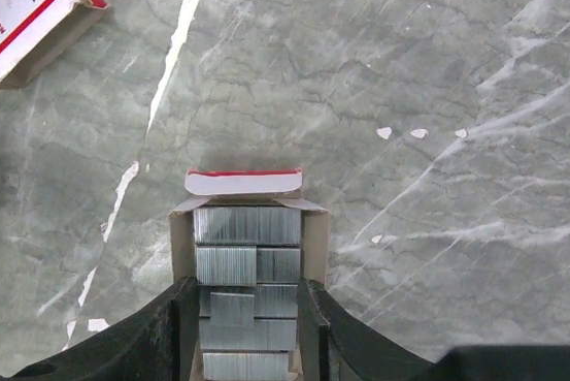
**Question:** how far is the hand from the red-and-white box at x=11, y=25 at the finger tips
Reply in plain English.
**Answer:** I'd put it at 0.101 m.

